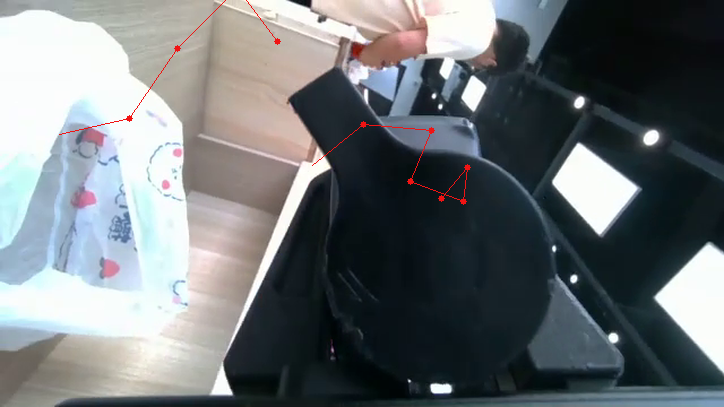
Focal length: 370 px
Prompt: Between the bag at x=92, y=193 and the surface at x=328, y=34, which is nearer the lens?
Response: the bag at x=92, y=193

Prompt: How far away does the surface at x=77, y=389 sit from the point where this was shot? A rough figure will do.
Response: 47 centimeters

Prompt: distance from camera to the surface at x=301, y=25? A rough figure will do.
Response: 74 centimeters

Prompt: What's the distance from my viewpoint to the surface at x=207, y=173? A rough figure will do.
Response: 84 centimeters

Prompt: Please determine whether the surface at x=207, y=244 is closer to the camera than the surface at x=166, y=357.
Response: no

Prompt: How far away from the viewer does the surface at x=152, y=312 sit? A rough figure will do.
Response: 46 centimeters

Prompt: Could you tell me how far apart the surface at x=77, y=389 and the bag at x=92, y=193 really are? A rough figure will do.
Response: 25 centimeters

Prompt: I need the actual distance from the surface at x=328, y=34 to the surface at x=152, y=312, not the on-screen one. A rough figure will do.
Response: 59 centimeters

